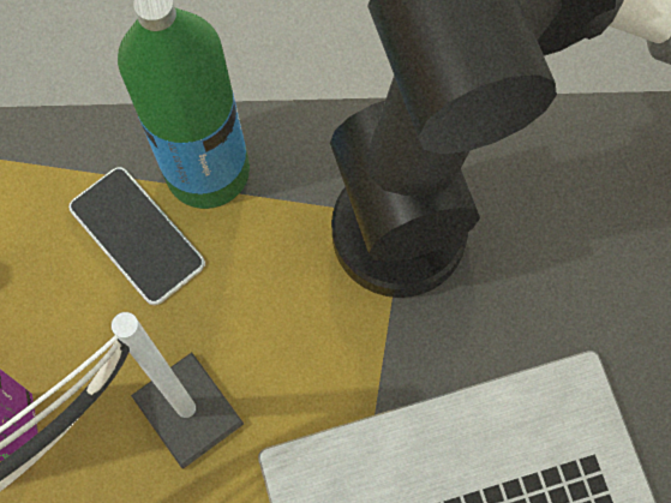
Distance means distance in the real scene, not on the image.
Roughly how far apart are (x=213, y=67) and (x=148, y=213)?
0.25 m

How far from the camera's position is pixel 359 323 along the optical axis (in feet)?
3.51

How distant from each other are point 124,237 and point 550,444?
465mm

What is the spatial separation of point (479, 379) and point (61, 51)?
133.7cm

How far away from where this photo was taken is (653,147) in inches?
44.43

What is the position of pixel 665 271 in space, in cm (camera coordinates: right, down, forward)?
(33.1, 2.0, 108.2)

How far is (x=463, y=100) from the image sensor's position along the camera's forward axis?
72.3 centimetres

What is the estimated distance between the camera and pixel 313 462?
3.321ft

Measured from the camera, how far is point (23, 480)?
1025mm

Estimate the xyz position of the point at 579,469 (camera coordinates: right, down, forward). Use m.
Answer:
(0.226, 0.203, 1.003)

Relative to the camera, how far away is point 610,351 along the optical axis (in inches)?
41.55

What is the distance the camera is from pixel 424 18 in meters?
0.74

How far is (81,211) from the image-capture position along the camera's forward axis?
3.634 ft

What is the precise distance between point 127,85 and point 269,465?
0.37 metres

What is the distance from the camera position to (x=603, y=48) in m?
2.07

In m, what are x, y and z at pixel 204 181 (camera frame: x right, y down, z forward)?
(-0.126, -0.067, 1.052)
